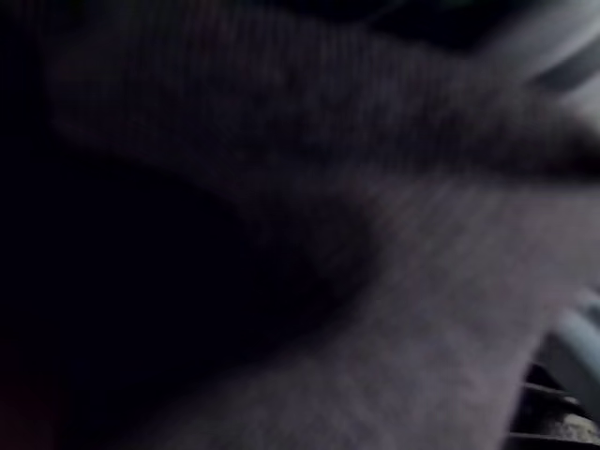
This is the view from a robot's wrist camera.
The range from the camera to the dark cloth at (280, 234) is 0.07 metres.
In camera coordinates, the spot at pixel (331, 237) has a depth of 0.06 metres.
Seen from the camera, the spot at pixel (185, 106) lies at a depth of 0.08 metres.
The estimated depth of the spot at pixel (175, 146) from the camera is 0.07 metres.
